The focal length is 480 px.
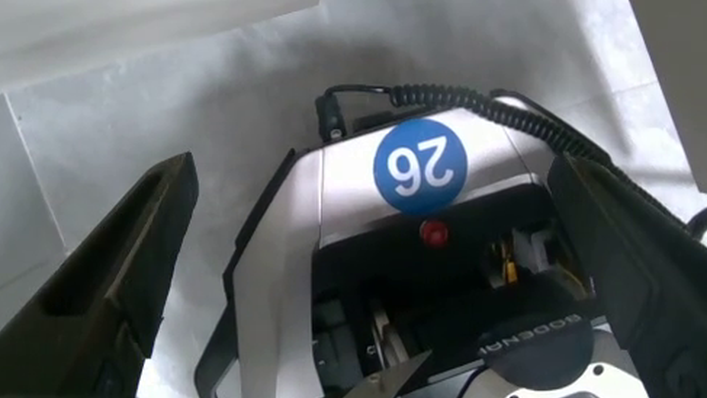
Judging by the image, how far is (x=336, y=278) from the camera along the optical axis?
509 mm

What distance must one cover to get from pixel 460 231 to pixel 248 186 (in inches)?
12.99

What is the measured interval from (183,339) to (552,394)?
22.93 inches

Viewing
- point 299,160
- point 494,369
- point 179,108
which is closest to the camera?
point 494,369

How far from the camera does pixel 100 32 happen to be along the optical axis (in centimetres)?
41.5

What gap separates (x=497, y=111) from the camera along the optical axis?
1.585 feet

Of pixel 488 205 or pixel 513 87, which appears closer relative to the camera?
pixel 488 205

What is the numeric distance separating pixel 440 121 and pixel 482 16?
0.296 meters

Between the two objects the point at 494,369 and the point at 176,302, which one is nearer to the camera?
the point at 494,369

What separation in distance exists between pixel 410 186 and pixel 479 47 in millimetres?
325

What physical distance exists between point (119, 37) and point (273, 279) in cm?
28.5

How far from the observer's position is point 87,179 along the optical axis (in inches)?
26.18

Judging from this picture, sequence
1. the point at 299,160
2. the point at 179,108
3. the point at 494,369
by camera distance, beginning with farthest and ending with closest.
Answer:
the point at 179,108 > the point at 299,160 > the point at 494,369

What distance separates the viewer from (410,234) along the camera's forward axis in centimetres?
50.5

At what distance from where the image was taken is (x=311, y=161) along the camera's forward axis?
0.477 metres

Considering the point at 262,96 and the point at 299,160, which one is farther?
the point at 262,96

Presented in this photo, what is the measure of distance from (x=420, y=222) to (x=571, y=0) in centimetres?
46.1

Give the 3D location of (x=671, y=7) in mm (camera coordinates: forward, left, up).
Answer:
(593, -396, 238)

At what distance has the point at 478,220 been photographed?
52.0cm

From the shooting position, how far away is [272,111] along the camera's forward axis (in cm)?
68.1

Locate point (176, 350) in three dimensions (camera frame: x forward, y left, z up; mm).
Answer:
(737, 277, -237)

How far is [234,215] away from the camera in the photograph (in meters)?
0.702

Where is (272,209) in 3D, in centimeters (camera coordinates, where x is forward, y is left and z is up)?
(48.7, 8.4, -1.1)
